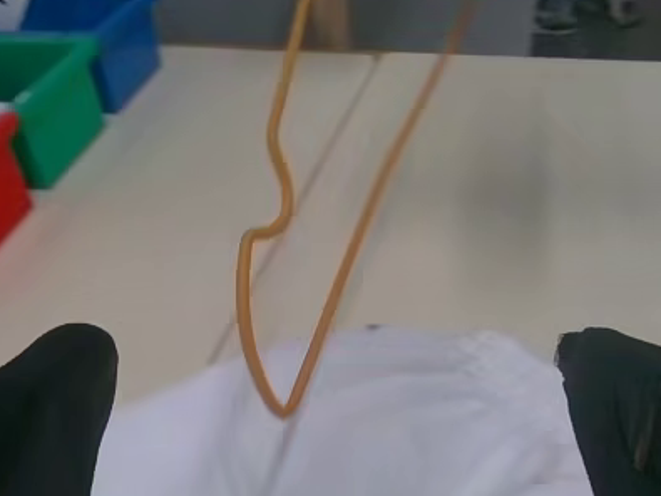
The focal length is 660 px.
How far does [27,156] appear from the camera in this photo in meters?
0.503

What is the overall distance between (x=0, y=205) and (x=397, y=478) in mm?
355

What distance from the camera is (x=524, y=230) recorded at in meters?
0.427

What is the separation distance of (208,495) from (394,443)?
0.282 ft

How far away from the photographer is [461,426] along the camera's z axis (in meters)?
0.302

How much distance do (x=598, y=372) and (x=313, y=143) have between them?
458mm

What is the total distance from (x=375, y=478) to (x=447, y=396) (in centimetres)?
5.9

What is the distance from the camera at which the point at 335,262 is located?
1.374 feet

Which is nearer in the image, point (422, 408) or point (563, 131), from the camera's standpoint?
point (422, 408)

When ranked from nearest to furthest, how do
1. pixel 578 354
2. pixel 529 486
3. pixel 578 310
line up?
pixel 578 354, pixel 529 486, pixel 578 310

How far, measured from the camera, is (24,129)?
0.488 m

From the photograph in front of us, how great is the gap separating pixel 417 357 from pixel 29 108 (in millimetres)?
348

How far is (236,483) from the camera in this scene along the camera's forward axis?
28.4cm

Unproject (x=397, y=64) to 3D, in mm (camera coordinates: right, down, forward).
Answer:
(60, -166, 622)

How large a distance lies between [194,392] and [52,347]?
0.807 ft

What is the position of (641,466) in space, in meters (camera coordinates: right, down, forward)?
(0.036, 0.026, 0.078)

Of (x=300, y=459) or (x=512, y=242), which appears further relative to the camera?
(x=512, y=242)

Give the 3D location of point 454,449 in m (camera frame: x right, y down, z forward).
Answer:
(0.055, 0.090, 0.291)

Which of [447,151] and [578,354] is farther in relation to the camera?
[447,151]

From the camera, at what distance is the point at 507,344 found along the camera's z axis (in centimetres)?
35.0

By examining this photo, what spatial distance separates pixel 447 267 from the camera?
0.406 m

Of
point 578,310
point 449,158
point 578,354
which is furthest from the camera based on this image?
point 449,158

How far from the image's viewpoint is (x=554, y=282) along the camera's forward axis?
38.9cm
